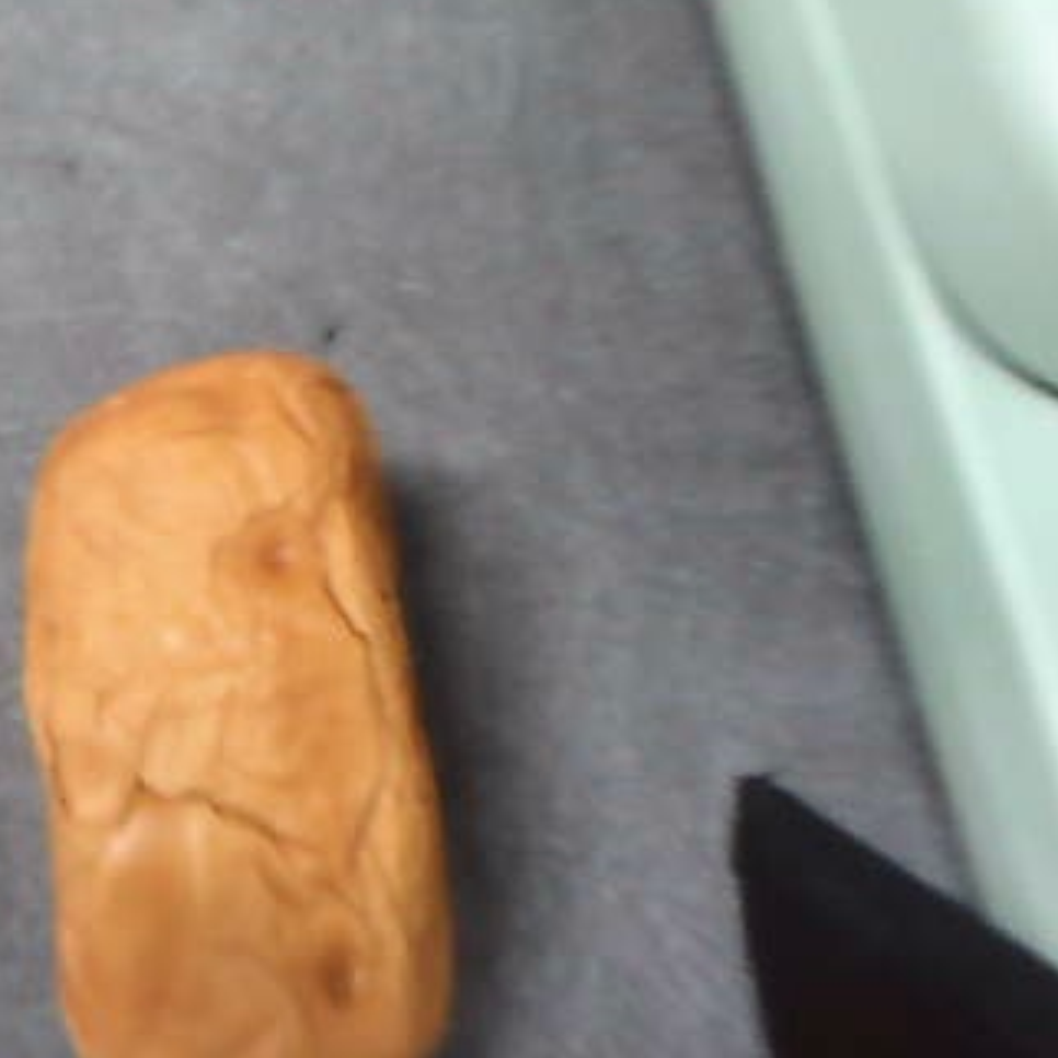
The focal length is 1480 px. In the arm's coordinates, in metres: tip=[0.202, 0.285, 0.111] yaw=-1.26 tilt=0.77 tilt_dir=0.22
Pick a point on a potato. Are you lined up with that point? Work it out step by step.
Potato: at (238, 731)
Going straight down, the gripper lands at: (326, 894)
Gap right in the picture ≈ -0.011 m
Gap up in the picture ≈ 0.016 m
Picture right, in the arm's axes = (cos(yaw), sin(yaw)) = (cos(-1.26), sin(-1.26)) = (0.306, -0.952)
Picture up, in the arm's axes = (-sin(yaw), cos(yaw)) = (0.952, 0.306)
Move = gap right * picture right + gap up * picture up = -0.011 * (0.306, -0.952) + 0.016 * (0.952, 0.306) = (0.012, 0.015) m
Goal = tip + move = (0.202, 0.285) + (0.012, 0.015) = (0.214, 0.300) m
Distance to move = sqrt(0.012^2 + 0.015^2) = 0.019 m
Lined up (within 0.02 m)? 0.019 < 0.02, so yes
